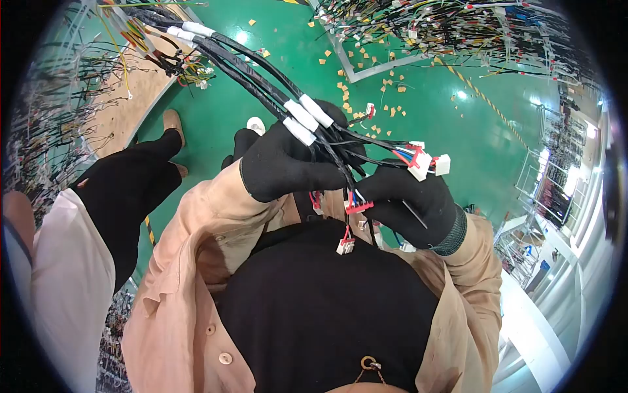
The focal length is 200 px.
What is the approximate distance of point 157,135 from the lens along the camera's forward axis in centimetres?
88.3

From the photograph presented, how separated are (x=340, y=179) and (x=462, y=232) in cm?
13.2

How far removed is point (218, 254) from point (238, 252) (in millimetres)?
24

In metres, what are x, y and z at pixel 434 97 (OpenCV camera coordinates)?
(1.021, -0.814, 1.312)

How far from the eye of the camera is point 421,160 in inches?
5.30

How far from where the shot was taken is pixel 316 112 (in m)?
0.162

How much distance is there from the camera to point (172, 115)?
0.886 meters

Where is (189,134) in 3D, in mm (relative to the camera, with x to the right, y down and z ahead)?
(-693, -341, 953)

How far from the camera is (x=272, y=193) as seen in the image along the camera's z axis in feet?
0.546

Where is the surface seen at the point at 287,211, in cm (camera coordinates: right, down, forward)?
(-3.6, 2.4, 29.5)

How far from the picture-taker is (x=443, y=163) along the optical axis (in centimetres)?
14.0

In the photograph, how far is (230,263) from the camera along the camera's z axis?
21.1 centimetres

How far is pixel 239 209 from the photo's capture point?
0.181m

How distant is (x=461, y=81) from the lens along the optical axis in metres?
1.309
